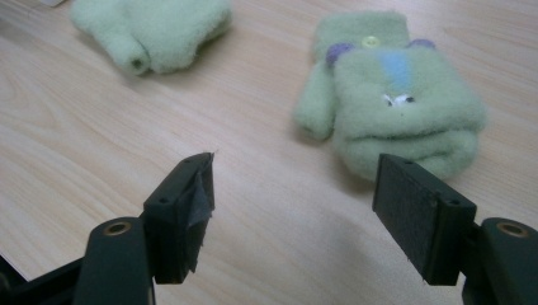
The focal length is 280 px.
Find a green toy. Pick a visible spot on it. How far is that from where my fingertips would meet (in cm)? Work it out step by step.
Where the fingertips would meet: at (290, 173), depth ≈ 11.2 cm
Green toy: at (387, 98), depth ≈ 13.1 cm
Ahead = object depth − fingertip depth = 13.1 − 11.2 = 1.9 cm
Right of the fingertips ≈ 4.8 cm
Down from the fingertips ≈ -3.4 cm
Distance = √(ahead² + right² + down²) = √(1.9² + 4.8² + (-3.4)²) = 6.2 cm
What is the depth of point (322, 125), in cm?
14.4
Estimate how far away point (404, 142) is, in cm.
12.1
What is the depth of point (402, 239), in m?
0.080
